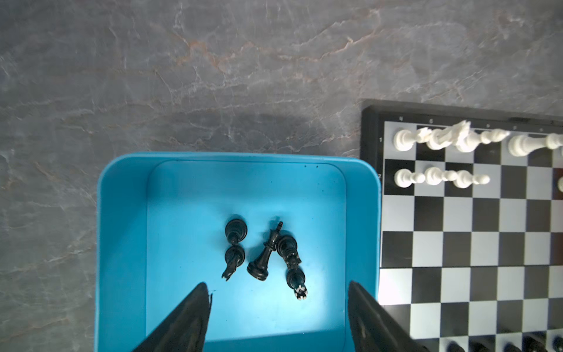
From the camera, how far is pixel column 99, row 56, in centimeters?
The distance between the lens and pixel column 99, row 56 is 17.1 cm.

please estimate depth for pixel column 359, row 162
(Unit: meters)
Looking through the camera, pixel column 359, row 162 is about 0.136 m away.

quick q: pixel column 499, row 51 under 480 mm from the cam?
Yes.

